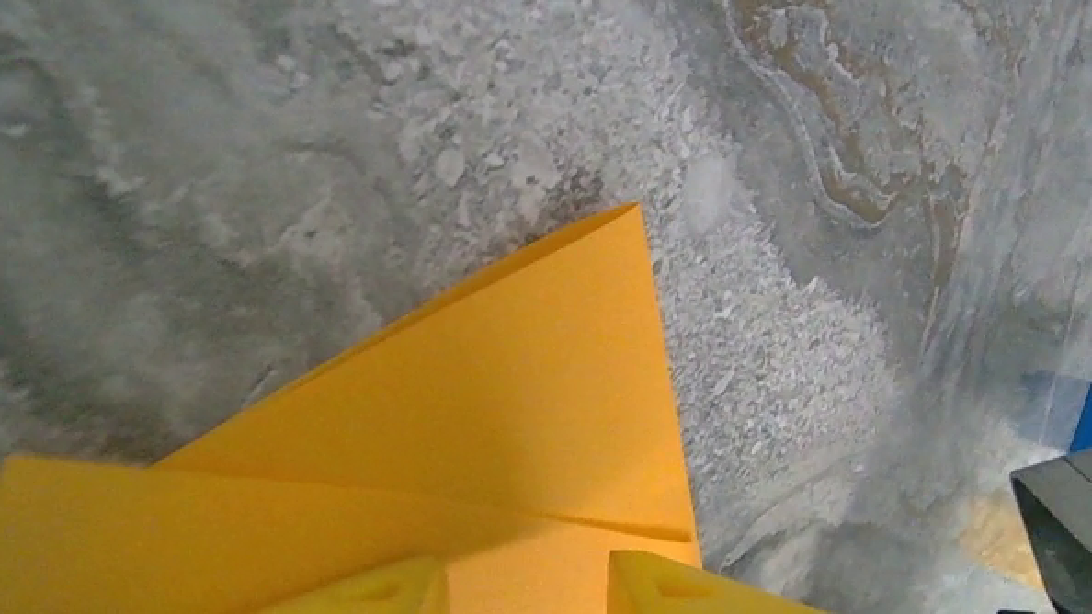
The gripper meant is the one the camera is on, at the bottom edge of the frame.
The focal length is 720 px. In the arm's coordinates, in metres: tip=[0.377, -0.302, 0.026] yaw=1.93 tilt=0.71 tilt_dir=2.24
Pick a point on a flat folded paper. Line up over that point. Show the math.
Flat folded paper: pixel (523, 394)
Spot straight below the gripper: (495, 572)
Error right in the image ~ 0.004 m
Error up in the image ~ 0.025 m
Image right, in the arm's axes = (cos(yaw), sin(yaw)) = (cos(1.93), sin(1.93)) = (-0.352, 0.936)
Image up, in the arm's axes = (-sin(yaw), cos(yaw)) = (-0.936, -0.352)
Move = error right * image right + error up * image up = 0.004 * (-0.352, 0.936) + 0.025 * (-0.936, -0.352) = (-0.025, -0.005) m
New position = tip + move = (0.377, -0.302) + (-0.025, -0.005) = (0.352, -0.307) m
Distance to move = sqrt((-0.025)**2 + (-0.005)**2) = 0.025 m
Already lined up (within 0.02 m)? 0.025 >= 0.02, so no
